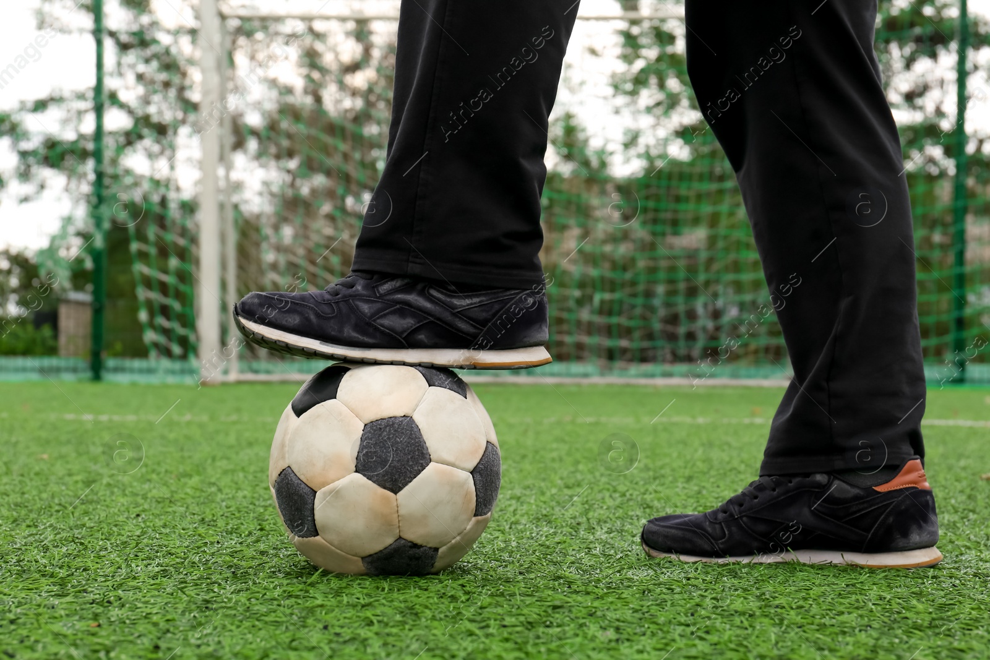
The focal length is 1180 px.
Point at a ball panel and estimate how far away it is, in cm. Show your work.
Location: (324, 443)
Endpoints: (307, 484), (341, 402)
Apparent size = sqrt((341 - 307)^2 + (484 - 402)^2) = 89 px
Actual size: about 8.2 cm
Distance = focal length * actual size / apparent size = 1180 * 8.2 / 89 = 108.7 cm
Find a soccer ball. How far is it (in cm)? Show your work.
Location: (385, 469)
Endpoints: (268, 471), (500, 467)
Apparent size = sqrt((500 - 268)^2 + (471 - 467)^2) = 232 px
Actual size: about 21.7 cm
Distance = focal length * actual size / apparent size = 1180 * 21.7 / 232 = 110.4 cm
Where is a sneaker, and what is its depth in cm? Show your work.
Location: (403, 323)
Endpoints: (234, 318), (546, 330)
Apparent size = sqrt((546 - 234)^2 + (330 - 318)^2) = 312 px
Actual size: about 29.5 cm
Distance = focal length * actual size / apparent size = 1180 * 29.5 / 312 = 111.6 cm
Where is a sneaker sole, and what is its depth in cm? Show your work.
Location: (391, 355)
Endpoints: (242, 334), (552, 361)
Apparent size = sqrt((552 - 242)^2 + (361 - 334)^2) = 311 px
Actual size: about 29.6 cm
Distance = focal length * actual size / apparent size = 1180 * 29.6 / 311 = 112.3 cm
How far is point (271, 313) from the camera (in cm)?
111.6
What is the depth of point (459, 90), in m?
1.104
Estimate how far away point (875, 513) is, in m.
1.165
